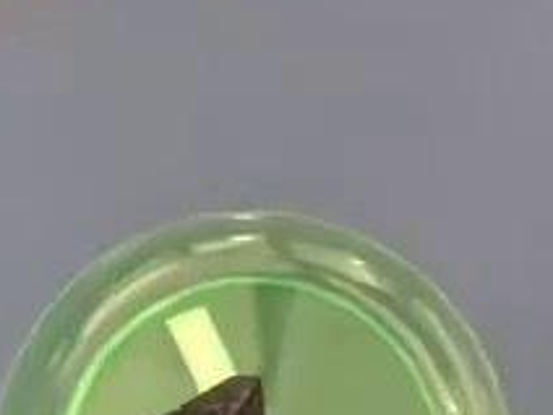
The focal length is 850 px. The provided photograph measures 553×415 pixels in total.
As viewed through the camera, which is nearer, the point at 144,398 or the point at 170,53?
the point at 144,398

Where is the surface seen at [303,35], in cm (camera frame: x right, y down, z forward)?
(1.2, -6.4, 32.8)

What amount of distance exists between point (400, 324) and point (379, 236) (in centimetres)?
3.5

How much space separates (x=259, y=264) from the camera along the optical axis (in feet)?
0.924

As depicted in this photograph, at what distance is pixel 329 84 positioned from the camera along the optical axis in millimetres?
321

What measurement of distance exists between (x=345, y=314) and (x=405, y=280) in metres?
0.027

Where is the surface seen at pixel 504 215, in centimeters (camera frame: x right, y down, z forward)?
(8.7, 0.3, 31.5)

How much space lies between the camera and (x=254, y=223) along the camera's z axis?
29.0cm

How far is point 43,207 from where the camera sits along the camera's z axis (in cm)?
27.9

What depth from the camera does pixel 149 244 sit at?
280mm

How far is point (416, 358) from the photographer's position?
279 mm

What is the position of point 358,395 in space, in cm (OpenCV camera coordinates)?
(2.7, 6.1, 27.1)

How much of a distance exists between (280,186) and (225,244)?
3.1 cm

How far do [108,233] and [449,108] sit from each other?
0.455ft

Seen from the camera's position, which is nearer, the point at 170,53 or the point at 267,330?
the point at 267,330

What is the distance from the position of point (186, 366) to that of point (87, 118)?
9.0cm

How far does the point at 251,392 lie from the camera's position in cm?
10.3

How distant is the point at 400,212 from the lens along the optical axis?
1.004 feet

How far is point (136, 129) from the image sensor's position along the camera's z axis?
11.68 inches

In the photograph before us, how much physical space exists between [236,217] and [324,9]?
0.097 m
